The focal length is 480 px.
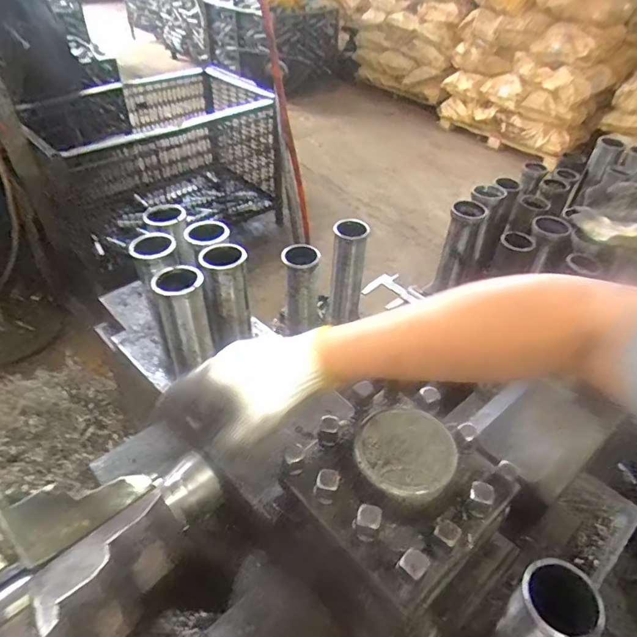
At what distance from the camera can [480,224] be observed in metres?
0.78

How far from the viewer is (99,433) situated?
1.30 metres

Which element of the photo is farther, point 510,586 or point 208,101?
point 208,101

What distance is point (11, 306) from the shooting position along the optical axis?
189.0 cm

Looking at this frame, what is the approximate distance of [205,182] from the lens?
236.4 centimetres

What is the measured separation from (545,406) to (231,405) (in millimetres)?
354

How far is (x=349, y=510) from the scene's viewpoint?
389 millimetres

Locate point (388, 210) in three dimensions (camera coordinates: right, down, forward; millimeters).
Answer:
(397, -612, 2715)

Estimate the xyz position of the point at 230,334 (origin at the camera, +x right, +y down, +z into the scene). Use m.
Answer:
(-0.106, 0.019, 0.577)

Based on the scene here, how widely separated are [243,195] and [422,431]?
220.1 cm

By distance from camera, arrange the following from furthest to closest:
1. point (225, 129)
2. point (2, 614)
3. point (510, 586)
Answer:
point (225, 129)
point (510, 586)
point (2, 614)

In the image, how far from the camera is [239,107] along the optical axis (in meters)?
2.35

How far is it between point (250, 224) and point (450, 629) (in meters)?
2.21

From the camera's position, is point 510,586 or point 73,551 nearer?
point 73,551

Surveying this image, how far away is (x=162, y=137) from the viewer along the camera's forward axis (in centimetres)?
216.7

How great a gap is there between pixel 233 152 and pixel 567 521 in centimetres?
221.9

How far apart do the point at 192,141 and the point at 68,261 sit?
802 millimetres

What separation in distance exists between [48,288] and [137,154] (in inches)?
27.39

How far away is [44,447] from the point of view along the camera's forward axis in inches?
44.96

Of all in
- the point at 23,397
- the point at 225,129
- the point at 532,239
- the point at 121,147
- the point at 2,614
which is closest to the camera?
the point at 2,614

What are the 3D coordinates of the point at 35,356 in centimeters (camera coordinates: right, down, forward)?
(-114.8, 15.3, 194.4)

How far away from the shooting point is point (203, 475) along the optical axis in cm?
44.2

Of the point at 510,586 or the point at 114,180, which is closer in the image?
the point at 510,586
